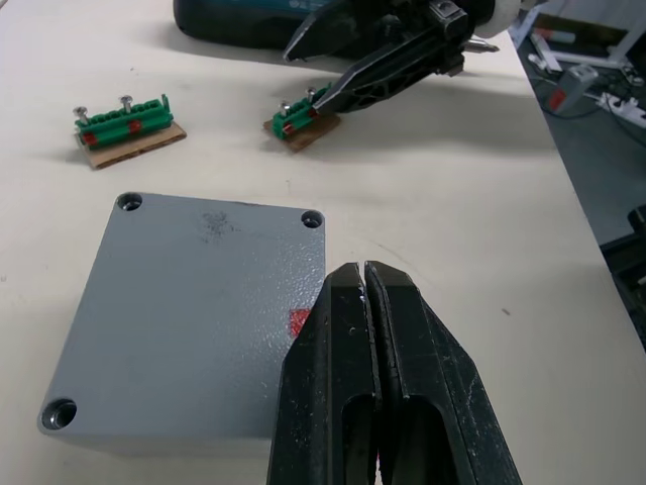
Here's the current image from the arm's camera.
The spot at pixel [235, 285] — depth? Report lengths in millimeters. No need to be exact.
122 millimetres
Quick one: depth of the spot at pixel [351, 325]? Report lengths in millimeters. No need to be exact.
69 millimetres
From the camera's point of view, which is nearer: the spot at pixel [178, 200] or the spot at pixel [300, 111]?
the spot at pixel [178, 200]
